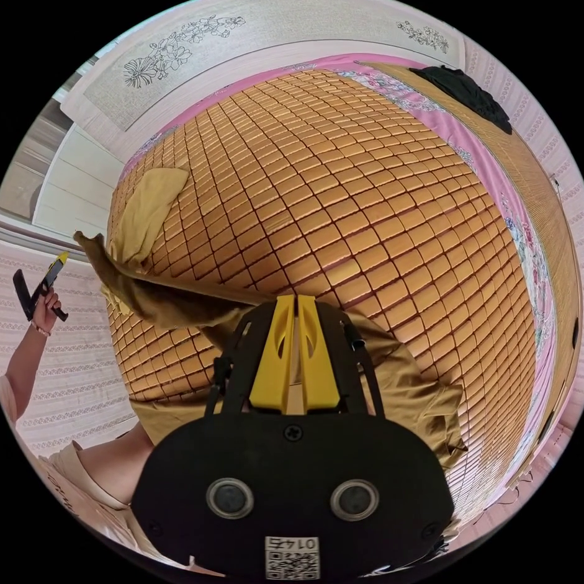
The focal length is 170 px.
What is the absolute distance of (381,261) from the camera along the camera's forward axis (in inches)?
7.30

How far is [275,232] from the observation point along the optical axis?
0.696 feet

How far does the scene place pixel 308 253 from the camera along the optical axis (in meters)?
0.201

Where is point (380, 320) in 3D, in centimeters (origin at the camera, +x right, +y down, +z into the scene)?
(10.0, 3.2, 17.9)

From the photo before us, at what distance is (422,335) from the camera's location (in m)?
0.170

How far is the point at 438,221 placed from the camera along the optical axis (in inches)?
6.90

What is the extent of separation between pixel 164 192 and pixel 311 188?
0.278 m

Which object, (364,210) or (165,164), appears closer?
(364,210)

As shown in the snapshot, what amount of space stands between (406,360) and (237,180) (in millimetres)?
340

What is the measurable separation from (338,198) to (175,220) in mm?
268

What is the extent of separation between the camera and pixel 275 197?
217 millimetres

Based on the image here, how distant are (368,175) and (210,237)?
24.4cm

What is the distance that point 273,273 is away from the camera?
8.15 inches

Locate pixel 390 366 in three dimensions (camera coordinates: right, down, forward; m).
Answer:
(0.106, 0.080, 0.159)

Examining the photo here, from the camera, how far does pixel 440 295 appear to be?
169mm

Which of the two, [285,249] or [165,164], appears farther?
[165,164]

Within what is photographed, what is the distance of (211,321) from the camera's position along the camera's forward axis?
0.204 meters

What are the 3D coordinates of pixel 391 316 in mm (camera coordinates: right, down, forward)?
(114, 28, 177)

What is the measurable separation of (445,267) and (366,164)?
7.18 inches

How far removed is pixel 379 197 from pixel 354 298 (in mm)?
140
